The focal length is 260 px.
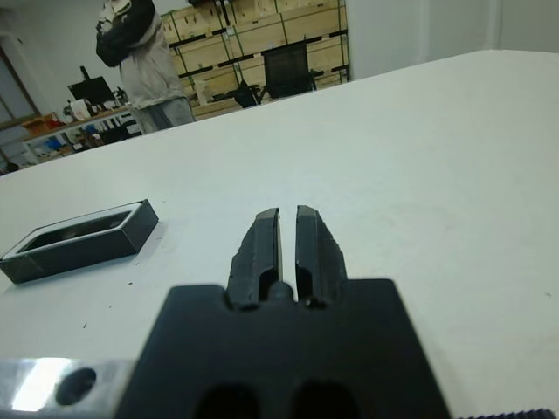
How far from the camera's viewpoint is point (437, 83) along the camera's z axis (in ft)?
1.506

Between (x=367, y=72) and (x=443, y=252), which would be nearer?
(x=443, y=252)

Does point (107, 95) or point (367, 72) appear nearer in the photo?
point (367, 72)

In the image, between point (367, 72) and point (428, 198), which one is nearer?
point (428, 198)

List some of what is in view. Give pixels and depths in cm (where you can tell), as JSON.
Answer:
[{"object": "person", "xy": [141, 52]}, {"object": "box", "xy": [79, 240], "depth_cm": 18.4}]

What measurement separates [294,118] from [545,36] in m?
2.352

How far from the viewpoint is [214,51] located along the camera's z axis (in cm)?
251.3

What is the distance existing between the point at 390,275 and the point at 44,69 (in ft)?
14.945

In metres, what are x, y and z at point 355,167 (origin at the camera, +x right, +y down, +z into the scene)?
(0.064, -0.054, 0.247)

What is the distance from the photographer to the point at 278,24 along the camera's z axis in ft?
7.958

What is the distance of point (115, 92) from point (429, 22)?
3.466 meters

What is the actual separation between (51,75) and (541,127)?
4.515 m

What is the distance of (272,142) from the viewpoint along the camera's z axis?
0.380 m

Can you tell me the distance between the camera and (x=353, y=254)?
14.4cm

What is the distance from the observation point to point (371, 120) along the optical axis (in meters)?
0.367

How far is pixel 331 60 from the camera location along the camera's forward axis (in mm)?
2585

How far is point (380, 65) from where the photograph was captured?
2389 millimetres

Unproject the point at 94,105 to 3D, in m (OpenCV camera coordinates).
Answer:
(-2.194, -1.349, 2.903)
